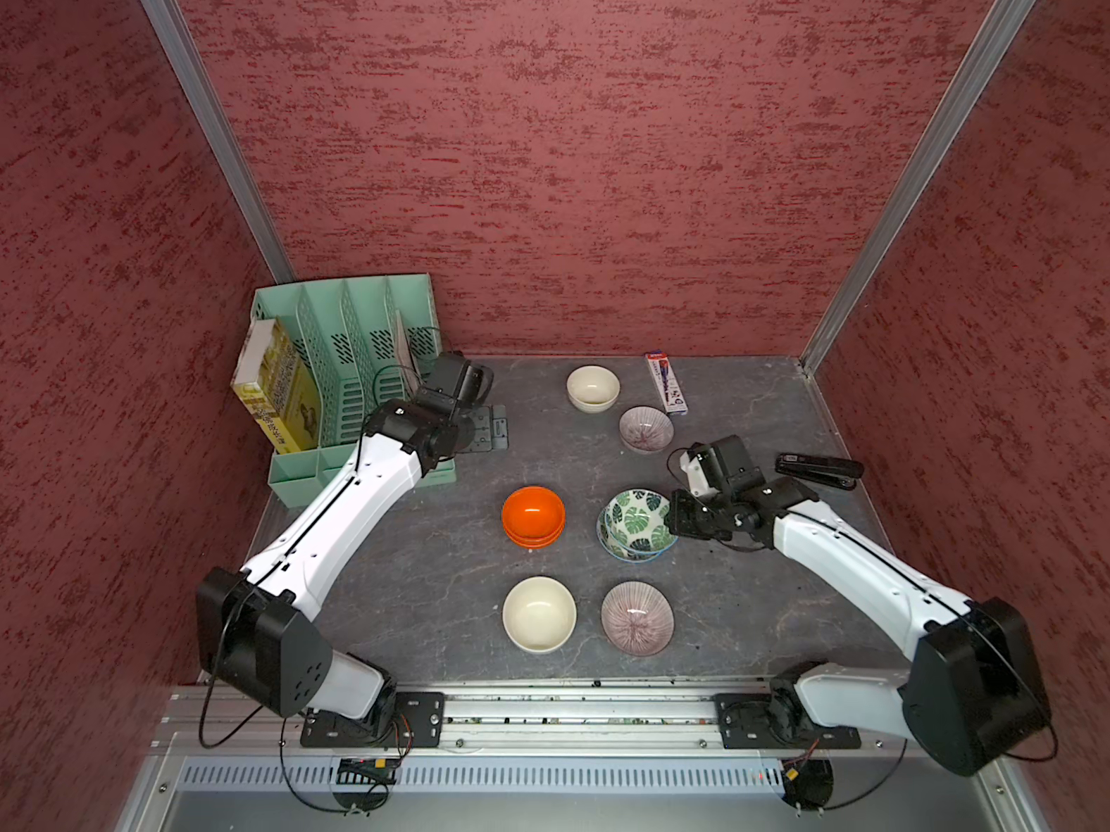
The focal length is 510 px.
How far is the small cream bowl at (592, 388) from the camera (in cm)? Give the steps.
Physical size ~ 12.1 cm
Opposite edges: (565, 388), (620, 388)
Size in the image = 620 - 565 = 55 px
Distance from the camera = focal length * physical size / size in the image = 510 * 12.1 / 55 = 112.2 cm
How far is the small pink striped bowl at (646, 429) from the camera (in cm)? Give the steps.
Physical size ~ 11.6 cm
Opposite edges: (618, 429), (674, 429)
Size in the image = 674 - 618 = 56 px
Distance from the camera = focal length * physical size / size in the image = 510 * 11.6 / 56 = 105.6 cm
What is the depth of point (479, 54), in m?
0.770
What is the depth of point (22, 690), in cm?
54.8
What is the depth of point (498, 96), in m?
0.813
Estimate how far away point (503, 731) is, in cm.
74.7
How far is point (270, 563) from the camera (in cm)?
43.5
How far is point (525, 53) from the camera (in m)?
0.767
